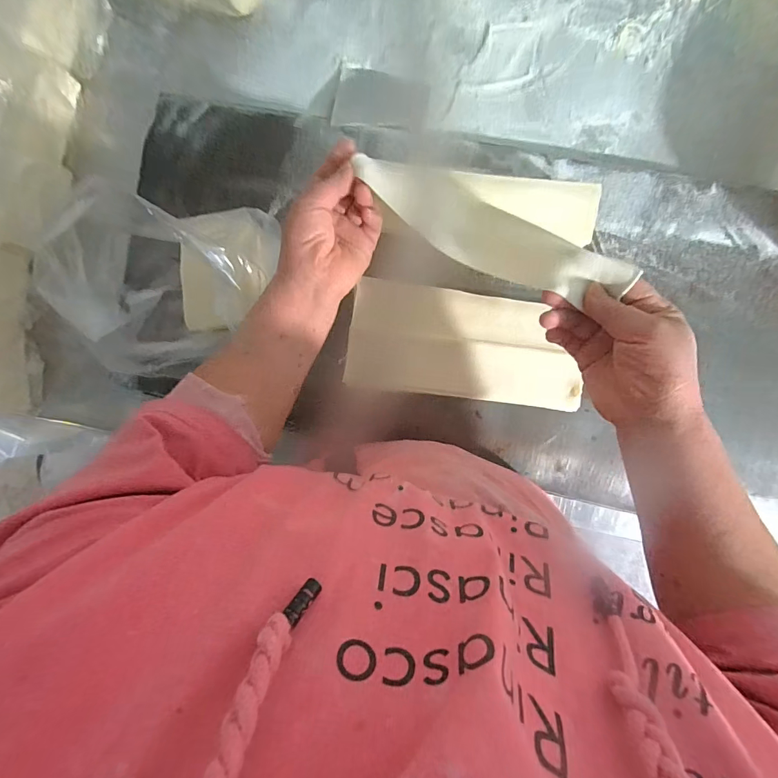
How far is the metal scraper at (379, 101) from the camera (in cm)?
47.2
